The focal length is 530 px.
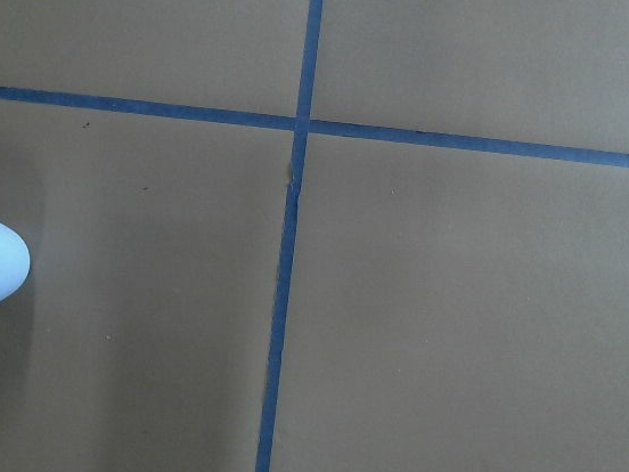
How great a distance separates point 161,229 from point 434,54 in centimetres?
24.3

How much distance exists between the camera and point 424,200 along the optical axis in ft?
1.286

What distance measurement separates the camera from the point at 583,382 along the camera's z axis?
0.388m

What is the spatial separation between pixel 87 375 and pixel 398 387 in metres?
0.227

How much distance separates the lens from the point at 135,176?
0.391 m

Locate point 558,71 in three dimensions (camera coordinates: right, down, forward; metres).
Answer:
(0.185, -0.125, 0.397)

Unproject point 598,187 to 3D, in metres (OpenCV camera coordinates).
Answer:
(0.214, -0.036, 0.394)

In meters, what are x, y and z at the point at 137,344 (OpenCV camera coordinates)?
(-0.129, 0.079, 0.387)

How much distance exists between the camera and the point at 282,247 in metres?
0.390

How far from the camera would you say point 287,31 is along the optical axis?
396 millimetres

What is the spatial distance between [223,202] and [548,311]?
25.4 cm

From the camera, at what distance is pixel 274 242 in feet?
1.280

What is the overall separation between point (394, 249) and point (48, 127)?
0.895 feet

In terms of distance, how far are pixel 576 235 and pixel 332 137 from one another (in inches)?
7.74

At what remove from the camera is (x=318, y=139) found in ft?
1.290

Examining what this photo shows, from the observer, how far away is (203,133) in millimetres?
393

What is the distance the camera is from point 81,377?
1.265 ft

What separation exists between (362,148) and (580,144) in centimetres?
16.5
